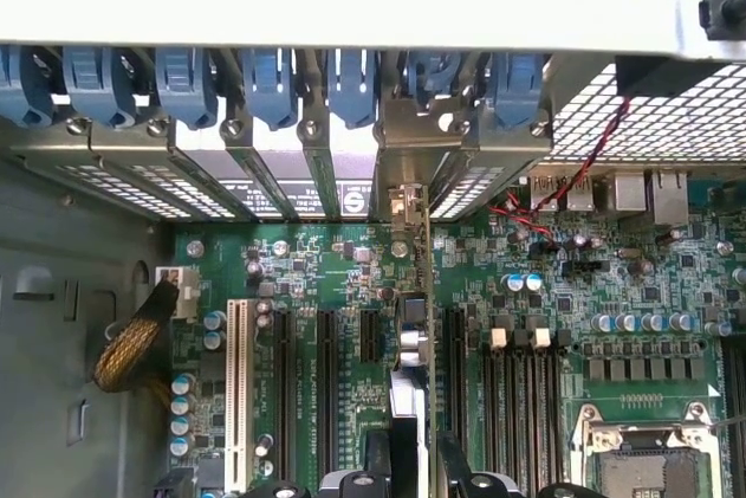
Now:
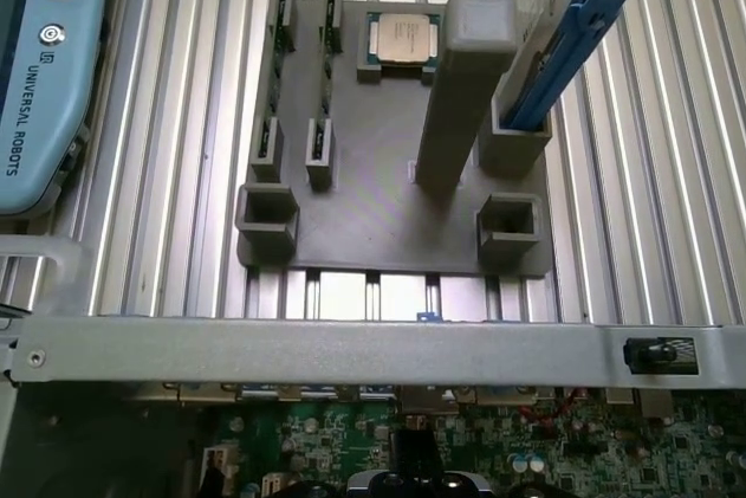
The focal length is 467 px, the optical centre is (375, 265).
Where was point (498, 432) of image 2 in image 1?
[492, 252]
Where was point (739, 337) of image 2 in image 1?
out of view
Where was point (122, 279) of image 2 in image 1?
hidden
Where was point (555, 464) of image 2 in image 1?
[552, 284]
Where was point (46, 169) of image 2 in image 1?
out of view
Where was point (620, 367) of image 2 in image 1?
[692, 29]
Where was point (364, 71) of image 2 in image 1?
out of view
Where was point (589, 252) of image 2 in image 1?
hidden
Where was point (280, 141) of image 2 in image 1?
out of view
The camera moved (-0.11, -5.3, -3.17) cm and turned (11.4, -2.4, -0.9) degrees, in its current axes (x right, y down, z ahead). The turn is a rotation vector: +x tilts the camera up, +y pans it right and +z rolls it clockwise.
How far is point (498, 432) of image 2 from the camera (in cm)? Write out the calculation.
Match in image 1: (492, 252)
Lens distortion: small
Without the rotation = (492, 252) rotated by (-11.4, 2.4, 0.9) degrees = (514, 348)
Parallax in y = 348 − 432 = -84 px
Pixels from centre = 348 − 265 = 83 px
Depth = (focal length × move down − pixels from centre × move ahead) ÷ parallax = (467 × (-5.3) − 83 × (-3.17)) ÷ (-84) = (-2475.1 − (-263.11)) ÷ (-84) = -2211.99 ÷ (-84) = 26.3 cm
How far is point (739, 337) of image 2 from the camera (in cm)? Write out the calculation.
Match in image 1: out of view, so can't triangulate
Depth by eye ≈ 12.5 cm
